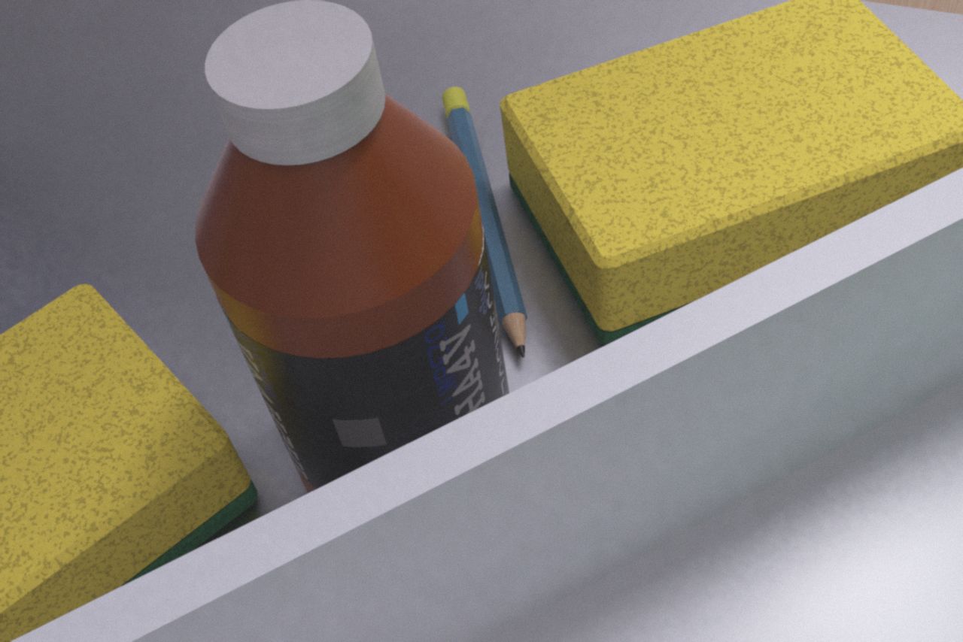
Q: Distance of the sponge seen at 723,153 from the lens, in cm?
A: ~30.1cm.
Q: Guess how far the bottle seen at 343,244 is from the lens. Measure in cm.
A: ~20.7cm.
Q: Can you tell me which is farther away, pixel 95,509 or the pencil seen at 490,220?
A: The pencil seen at 490,220.
